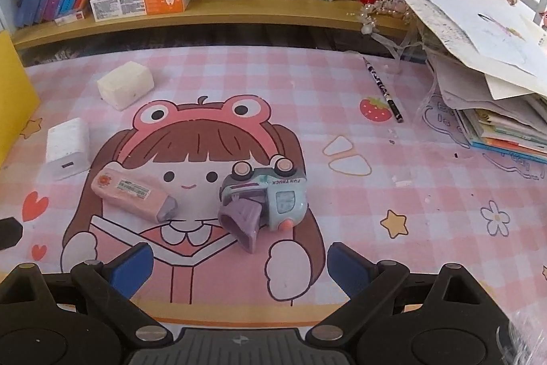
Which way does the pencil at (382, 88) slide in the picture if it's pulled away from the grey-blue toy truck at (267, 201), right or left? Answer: right
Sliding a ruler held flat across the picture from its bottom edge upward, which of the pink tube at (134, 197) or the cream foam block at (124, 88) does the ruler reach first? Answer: the pink tube
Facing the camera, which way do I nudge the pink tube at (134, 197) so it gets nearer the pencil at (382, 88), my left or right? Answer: left
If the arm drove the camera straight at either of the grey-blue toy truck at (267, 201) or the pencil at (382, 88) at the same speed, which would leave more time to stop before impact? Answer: the pencil
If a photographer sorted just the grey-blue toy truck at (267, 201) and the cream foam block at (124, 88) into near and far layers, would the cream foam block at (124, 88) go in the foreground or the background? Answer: the background
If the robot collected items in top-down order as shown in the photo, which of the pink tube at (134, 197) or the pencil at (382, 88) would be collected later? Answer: the pink tube
